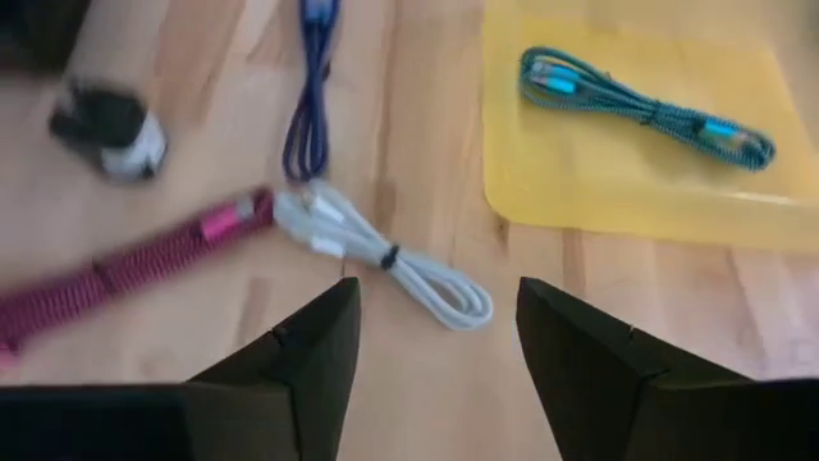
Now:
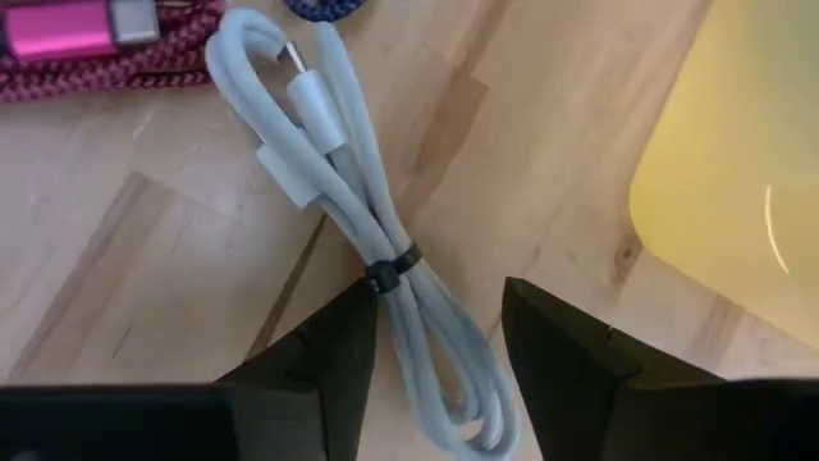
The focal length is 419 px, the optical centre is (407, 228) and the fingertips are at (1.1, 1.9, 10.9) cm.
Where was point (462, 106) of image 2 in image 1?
[387, 192]
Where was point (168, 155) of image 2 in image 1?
[263, 264]
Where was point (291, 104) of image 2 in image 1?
[314, 215]
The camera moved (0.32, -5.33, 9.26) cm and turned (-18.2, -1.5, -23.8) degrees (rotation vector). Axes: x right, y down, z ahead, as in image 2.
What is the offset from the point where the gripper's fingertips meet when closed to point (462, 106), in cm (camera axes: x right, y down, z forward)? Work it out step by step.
Same point in image 1: (387, 192)
Lens distortion: small
Without the rotation = (387, 192) rotated by (18.2, 1.5, 23.8) degrees = (443, 50)
Parallax in y = 50 − 106 = -56 px
Pixels from centre = 50 − 228 = -178 px
Depth = (focal length × move down − pixels from centre × move ahead) ÷ parallax = (419 × (-5.33) − (-178) × 9.26) ÷ (-56) = (-2233.27 − (-1648.28)) ÷ (-56) = -584.99 ÷ (-56) = 10.4 cm
Right of the camera = (x − centre x) × depth ÷ focal length = (462 − 407) × 10.4 ÷ 419 = 1.4 cm
Down from the camera = (y − centre y) × depth ÷ focal length = (106 − 228) × 10.4 ÷ 419 = -3.0 cm
Offset = (right, down, depth) − fingertips = (1.4, -3.0, 10.4) − (1.1, 1.9, 10.9) = (0.3, -4.9, -0.5) cm
Between the fingers? no
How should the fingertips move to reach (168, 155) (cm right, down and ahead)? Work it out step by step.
Same point in image 1: (263, 264)
Lens distortion: small
Without the rotation = (263, 264) rotated by (18.2, 1.5, 23.8) degrees = (294, 71)
Parallax in x = 294 − 168 = 126 px
Pixels from centre = 294 − 407 = -113 px
Depth = (focal length × move right − pixels from centre × move ahead) ÷ parallax = (419 × 0.32 − (-113) × 9.26) ÷ 126 = (134.08 − (-1046.38)) ÷ 126 = 1180.46 ÷ 126 = 9.4 cm
Right of the camera = (x − centre x) × depth ÷ focal length = (168 − 407) × 9.4 ÷ 419 = -5.4 cm
Down from the camera = (y − centre y) × depth ÷ focal length = (155 − 228) × 9.4 ÷ 419 = -1.6 cm
Offset = (right, down, depth) − fingertips = (-5.4, -1.6, 9.4) − (1.1, 1.9, 10.9) = (-6.5, -3.5, -1.5) cm
Between the fingers? no
